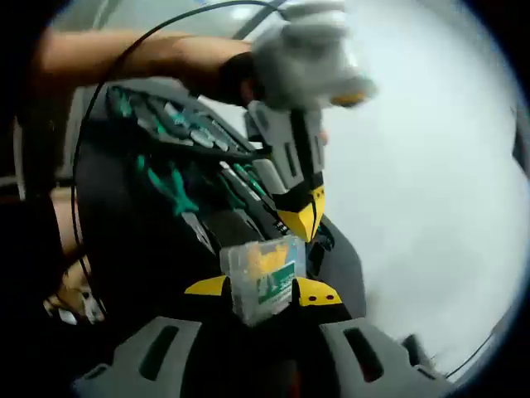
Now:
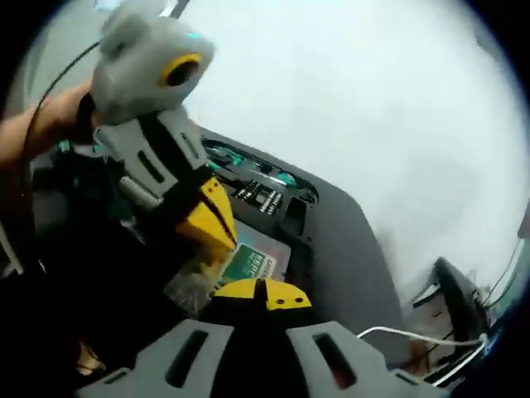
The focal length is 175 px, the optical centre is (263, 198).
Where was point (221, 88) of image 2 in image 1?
hidden
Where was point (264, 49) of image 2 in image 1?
hidden
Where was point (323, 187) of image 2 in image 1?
[338, 239]
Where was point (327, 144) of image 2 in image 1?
[354, 199]
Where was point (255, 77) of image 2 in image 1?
hidden
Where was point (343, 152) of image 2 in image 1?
[365, 211]
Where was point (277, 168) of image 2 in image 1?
hidden
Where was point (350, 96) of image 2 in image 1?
[389, 163]
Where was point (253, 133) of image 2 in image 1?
hidden
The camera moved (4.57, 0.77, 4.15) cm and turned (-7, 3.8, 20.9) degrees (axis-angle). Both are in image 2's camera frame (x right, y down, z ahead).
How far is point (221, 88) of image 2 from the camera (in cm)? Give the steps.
In image 1: hidden, so can't triangulate
Estimated depth ≈ 62.8 cm
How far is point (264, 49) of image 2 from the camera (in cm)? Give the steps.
In image 1: hidden, so can't triangulate
Estimated depth ≈ 51.1 cm
